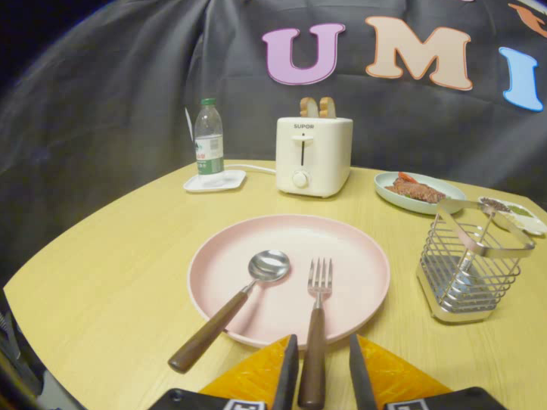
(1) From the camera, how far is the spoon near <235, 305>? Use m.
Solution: The estimated depth of the spoon near <235, 305> from the camera is 0.185 metres.
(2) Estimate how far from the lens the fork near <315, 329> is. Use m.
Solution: The camera is separated from the fork near <315, 329> by 0.150 metres.
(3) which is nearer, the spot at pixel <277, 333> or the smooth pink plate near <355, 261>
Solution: Depth-wise, of the spot at pixel <277, 333> and the smooth pink plate near <355, 261>, the nearer is the spot at pixel <277, 333>.
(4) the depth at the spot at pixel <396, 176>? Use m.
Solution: From the lens, the spot at pixel <396, 176> is about 0.538 metres away.
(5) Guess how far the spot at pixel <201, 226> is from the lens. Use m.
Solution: In this image, the depth of the spot at pixel <201, 226> is roughly 0.388 metres.
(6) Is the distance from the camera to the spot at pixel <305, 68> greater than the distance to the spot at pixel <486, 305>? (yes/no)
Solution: Yes.
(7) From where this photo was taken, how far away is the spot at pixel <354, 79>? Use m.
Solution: The distance from the camera to the spot at pixel <354, 79> comes out to 0.682 metres.
